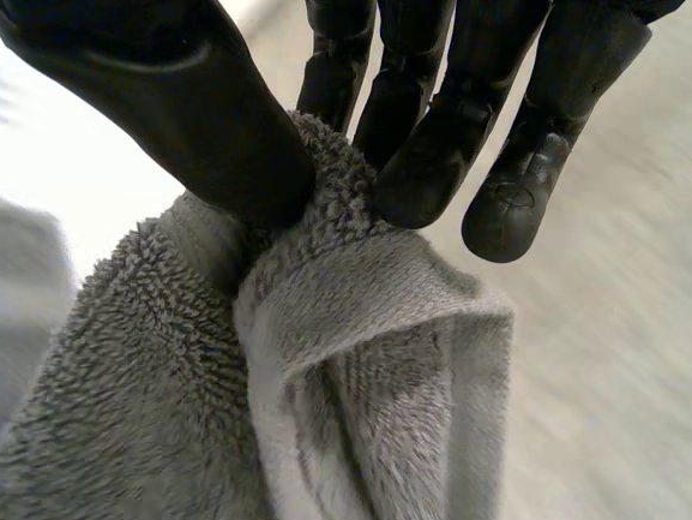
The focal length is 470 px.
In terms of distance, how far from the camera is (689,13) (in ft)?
1.76

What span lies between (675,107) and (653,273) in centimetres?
19.0

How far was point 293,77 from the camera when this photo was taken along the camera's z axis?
2.671 ft

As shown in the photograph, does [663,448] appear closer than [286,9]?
Yes

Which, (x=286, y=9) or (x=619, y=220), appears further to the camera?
(x=286, y=9)

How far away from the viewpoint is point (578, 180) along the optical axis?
1.861 feet

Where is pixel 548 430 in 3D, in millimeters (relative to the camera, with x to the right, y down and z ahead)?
(236, 198, 543)

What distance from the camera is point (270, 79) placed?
83.7 cm

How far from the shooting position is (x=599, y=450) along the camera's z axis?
515mm

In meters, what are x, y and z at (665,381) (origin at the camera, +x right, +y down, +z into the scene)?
(0.341, 0.130, 0.497)

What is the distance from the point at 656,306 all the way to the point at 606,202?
130mm

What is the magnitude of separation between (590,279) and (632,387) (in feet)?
0.41

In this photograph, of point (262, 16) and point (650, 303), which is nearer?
point (650, 303)

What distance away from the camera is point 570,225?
0.56 m

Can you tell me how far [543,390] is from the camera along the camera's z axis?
21.72 inches

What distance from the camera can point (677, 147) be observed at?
523mm

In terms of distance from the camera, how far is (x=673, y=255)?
20.07 inches

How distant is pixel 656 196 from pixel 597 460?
0.30 meters

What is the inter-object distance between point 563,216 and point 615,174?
0.243ft

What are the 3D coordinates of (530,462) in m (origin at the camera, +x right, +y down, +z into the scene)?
(0.216, 0.238, 0.546)

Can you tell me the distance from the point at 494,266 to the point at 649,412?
23.1 centimetres
